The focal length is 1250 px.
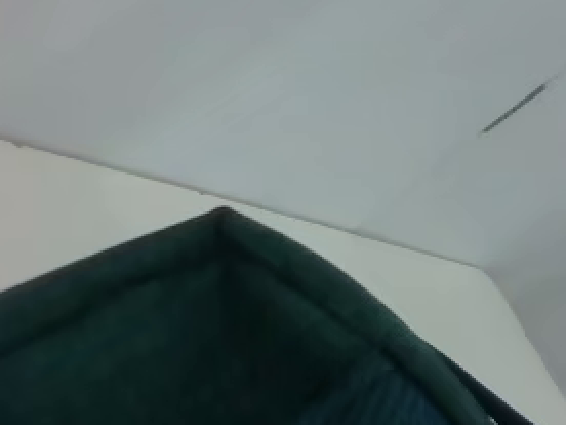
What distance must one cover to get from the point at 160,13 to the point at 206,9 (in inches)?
0.78

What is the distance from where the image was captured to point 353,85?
1.991 feet

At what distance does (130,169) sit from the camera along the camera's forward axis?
58.8cm

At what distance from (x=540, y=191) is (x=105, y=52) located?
0.422 meters

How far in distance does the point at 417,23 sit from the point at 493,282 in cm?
42.6

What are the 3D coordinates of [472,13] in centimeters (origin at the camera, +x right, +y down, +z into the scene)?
(8.9, -9.4, 59.6)

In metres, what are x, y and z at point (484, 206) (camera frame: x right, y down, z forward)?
(0.132, -0.004, 0.821)

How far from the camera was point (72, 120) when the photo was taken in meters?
0.531

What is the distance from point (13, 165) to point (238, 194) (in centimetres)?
16.1

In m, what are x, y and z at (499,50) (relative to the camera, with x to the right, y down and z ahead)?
(0.110, -0.082, 0.641)

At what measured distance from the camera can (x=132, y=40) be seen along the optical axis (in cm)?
49.9

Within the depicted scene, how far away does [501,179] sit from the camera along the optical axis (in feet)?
2.602

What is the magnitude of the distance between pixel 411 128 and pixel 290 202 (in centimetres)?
7.8

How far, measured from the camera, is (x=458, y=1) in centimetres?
58.2

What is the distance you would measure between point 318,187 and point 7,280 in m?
0.254

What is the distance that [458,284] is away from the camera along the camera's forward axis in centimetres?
88.0

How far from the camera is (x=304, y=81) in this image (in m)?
0.583

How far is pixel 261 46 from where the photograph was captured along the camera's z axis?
21.41 inches
